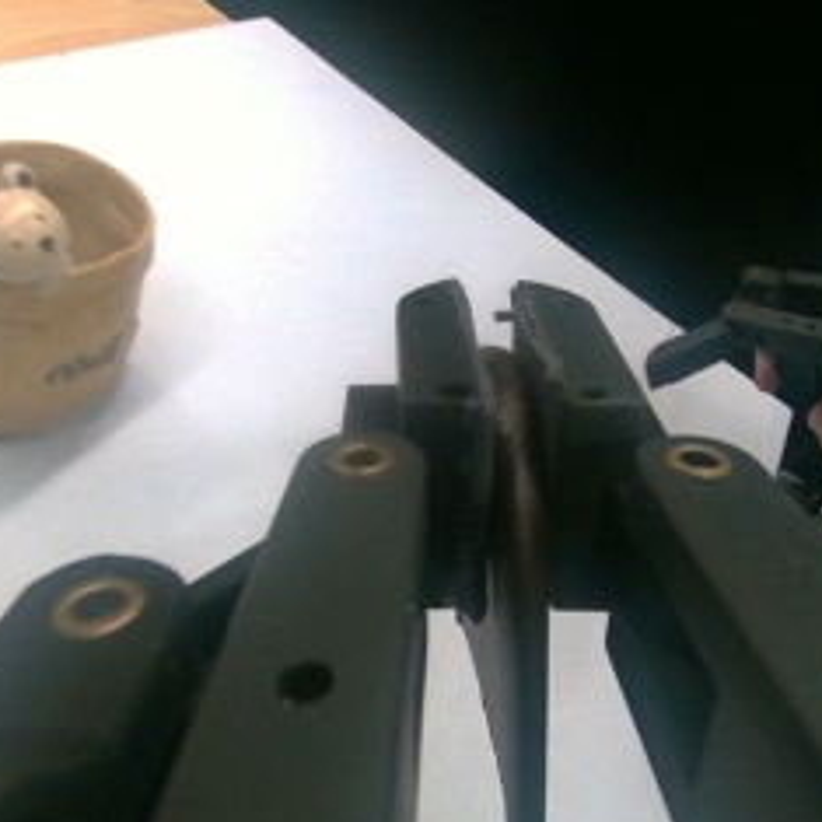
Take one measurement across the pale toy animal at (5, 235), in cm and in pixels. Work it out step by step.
Real size ≈ 2.7 cm
Endpoints: (5, 187), (5, 281)
Apparent size = 281 − 187 = 94 px
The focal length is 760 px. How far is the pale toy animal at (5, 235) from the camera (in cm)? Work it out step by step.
Distance from the camera = focal length × real size ÷ apparent size = 760 × 2.7 ÷ 94 = 21.8 cm
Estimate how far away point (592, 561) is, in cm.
9.0
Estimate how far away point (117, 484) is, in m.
0.288
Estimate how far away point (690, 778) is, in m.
0.070
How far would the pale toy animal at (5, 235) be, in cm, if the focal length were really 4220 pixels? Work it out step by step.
Distance from the camera = focal length × real size ÷ apparent size = 4220 × 2.7 ÷ 94 = 121.2 cm
